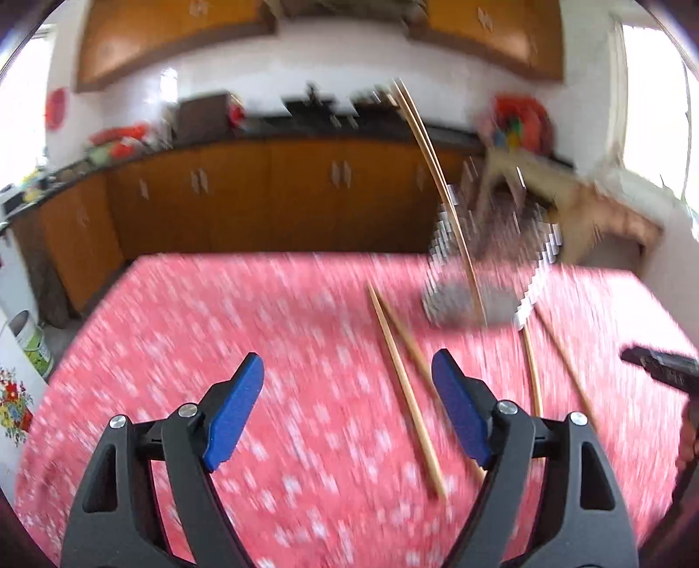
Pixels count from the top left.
**How far away from the viewer does the surface at [366, 230] sit?
A: 1.4 m B: 0.6 m C: 1.0 m**
A: 1.4 m

**The surface at [164, 89] and the surface at [259, 84]: distance?
A: 0.4 m B: 2.5 m C: 0.8 m D: 1.4 m**
C: 0.8 m

**How long would a straight line from the surface at [510, 147] to the surface at [243, 340] be?
A: 1.3 m B: 1.9 m**
B: 1.9 m

**distance from camera to the surface at [259, 84]?
A: 1.3 m B: 2.2 m**
A: 1.3 m

**distance the surface at [416, 264] and the surface at [209, 199]
A: 10.7 m B: 2.5 m C: 1.2 m D: 5.2 m**
C: 1.2 m

